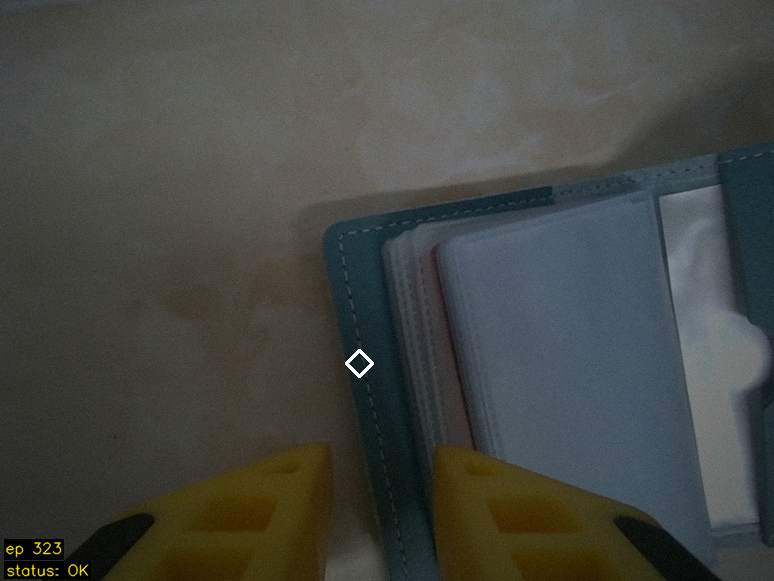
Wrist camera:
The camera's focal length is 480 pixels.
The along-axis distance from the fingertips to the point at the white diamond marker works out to 1.6 cm.
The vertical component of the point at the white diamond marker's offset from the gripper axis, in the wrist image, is 1.4 cm up.
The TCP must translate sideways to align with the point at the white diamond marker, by 0.5 cm to the left.
